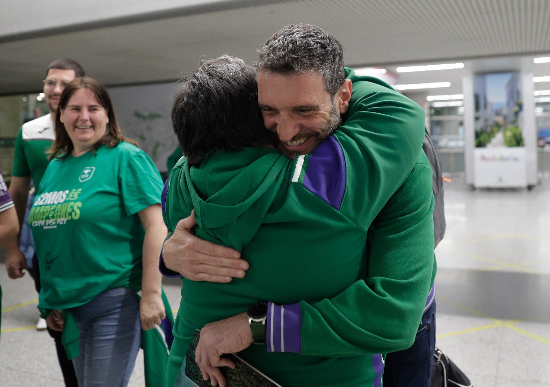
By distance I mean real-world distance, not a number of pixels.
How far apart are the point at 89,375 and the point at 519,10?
4.76 m

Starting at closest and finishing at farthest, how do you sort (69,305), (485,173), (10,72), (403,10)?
(69,305), (403,10), (10,72), (485,173)

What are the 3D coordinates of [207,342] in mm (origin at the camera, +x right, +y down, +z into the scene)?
(-160, 353, 1147)

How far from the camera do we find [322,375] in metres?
1.17

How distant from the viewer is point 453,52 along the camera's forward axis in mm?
6562

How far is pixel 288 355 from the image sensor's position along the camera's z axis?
46.3 inches

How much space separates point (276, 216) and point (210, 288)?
0.28 metres

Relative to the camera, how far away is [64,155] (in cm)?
241

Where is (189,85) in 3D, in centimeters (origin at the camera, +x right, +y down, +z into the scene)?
(-21, -27, 123)

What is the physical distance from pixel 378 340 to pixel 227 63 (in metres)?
0.79

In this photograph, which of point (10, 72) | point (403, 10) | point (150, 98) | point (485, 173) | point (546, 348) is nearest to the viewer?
point (546, 348)

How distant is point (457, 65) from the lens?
45.4 ft

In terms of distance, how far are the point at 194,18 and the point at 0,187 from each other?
3371 mm

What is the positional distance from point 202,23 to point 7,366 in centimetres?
380

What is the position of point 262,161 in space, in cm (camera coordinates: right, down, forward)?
(-3, -7, 112)

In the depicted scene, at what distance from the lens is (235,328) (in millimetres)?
1121

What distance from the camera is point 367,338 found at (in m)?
1.05

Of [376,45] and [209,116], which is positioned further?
[376,45]

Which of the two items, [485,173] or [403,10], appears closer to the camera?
[403,10]

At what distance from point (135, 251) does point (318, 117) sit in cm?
140

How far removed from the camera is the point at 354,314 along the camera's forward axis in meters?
1.07

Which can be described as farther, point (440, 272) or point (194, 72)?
point (440, 272)

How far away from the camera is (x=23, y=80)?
10203mm
